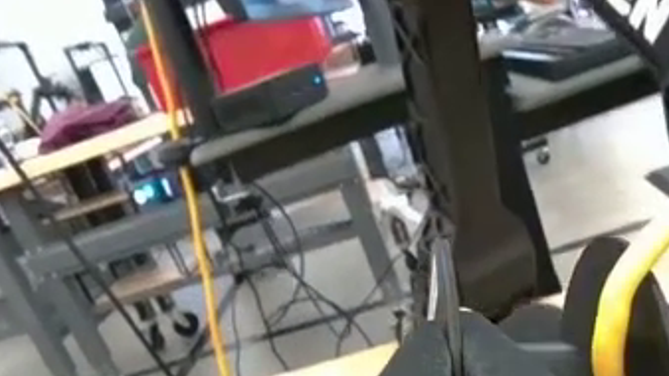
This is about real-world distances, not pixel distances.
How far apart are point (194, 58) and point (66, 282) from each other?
182.3 centimetres

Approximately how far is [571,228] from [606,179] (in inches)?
21.07

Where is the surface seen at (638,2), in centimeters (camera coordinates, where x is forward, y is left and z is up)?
(21.6, -10.5, 6.4)

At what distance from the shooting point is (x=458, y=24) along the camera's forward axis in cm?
36.9

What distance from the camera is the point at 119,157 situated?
2378 millimetres

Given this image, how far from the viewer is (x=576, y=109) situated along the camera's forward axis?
33.00 inches

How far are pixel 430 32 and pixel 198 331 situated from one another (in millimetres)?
2765

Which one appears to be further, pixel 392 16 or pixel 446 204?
pixel 446 204

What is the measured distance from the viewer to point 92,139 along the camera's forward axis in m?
2.40

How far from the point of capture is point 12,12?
4.80m

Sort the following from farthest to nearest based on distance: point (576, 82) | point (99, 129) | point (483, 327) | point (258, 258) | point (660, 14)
point (99, 129) → point (258, 258) → point (576, 82) → point (660, 14) → point (483, 327)

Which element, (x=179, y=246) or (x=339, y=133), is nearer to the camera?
(x=339, y=133)

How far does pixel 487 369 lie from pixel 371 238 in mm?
2064

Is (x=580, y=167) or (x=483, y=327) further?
(x=580, y=167)

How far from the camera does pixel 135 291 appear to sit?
2469mm

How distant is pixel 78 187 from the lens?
2422mm

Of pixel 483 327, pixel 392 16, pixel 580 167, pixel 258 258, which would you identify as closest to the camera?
pixel 483 327

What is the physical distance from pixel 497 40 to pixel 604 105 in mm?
240

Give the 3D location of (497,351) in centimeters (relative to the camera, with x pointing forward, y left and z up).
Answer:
(8.6, -2.3, -2.3)

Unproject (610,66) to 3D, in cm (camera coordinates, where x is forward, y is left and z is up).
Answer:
(82.8, -36.6, 16.1)

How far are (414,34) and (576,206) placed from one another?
8.650 ft

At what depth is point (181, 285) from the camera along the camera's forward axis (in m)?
2.40

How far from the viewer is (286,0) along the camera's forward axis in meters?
0.90
